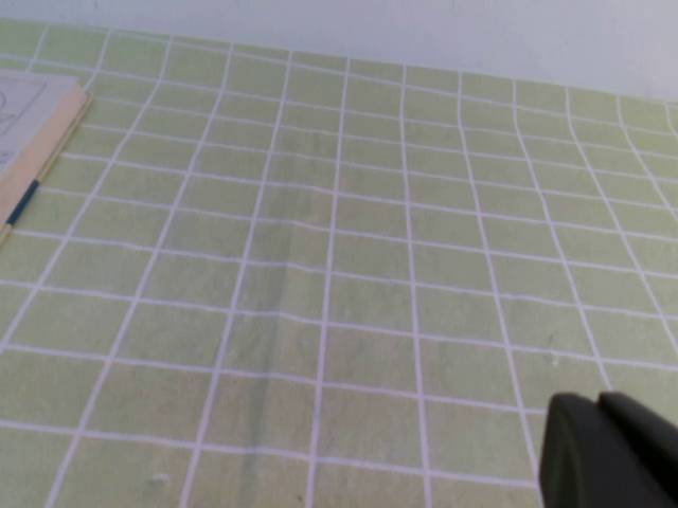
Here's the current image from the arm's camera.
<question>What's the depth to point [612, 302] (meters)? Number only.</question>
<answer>0.372</answer>
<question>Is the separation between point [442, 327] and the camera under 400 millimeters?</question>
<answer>yes</answer>
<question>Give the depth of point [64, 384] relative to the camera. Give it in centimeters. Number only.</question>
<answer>27.6</answer>
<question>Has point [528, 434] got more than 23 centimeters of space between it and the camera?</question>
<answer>yes</answer>
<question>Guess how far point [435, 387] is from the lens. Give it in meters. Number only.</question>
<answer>0.305</answer>
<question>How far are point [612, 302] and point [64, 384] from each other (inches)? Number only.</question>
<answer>11.5</answer>
